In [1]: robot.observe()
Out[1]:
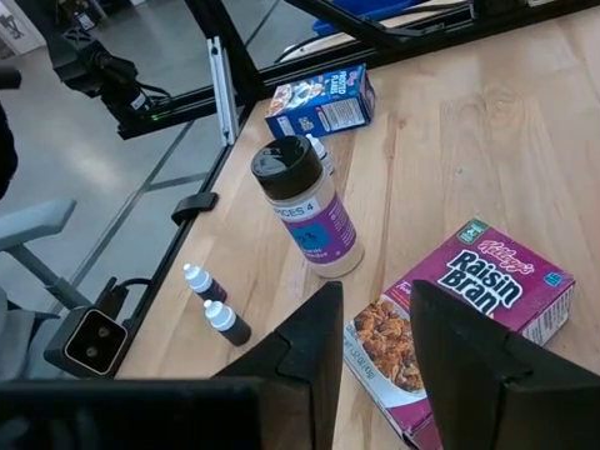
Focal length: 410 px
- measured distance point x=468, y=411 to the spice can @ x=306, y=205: 21.3 cm
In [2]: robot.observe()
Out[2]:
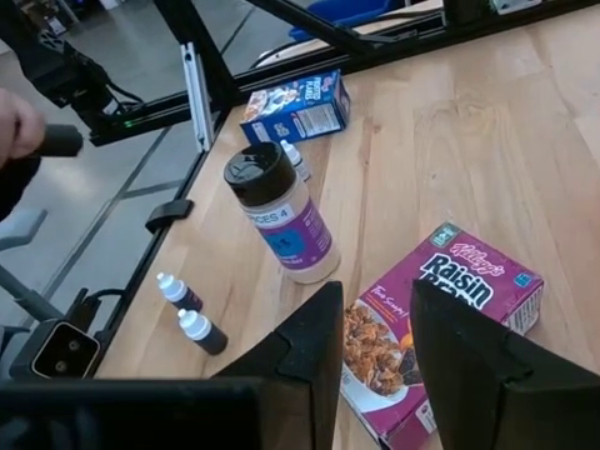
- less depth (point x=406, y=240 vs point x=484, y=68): point x=406, y=240
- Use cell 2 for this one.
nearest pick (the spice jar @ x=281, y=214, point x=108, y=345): the spice jar @ x=281, y=214
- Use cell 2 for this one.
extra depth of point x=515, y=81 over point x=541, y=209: 11.7 cm
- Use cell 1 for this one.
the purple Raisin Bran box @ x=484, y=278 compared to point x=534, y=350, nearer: point x=534, y=350
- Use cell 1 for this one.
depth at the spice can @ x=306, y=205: 27.5 cm
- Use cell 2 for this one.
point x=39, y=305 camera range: 101.9 cm
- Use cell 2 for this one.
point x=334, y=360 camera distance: 8.0 cm
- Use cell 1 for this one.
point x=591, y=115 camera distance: 32.6 cm
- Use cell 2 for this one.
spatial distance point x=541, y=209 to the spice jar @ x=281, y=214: 19.2 cm
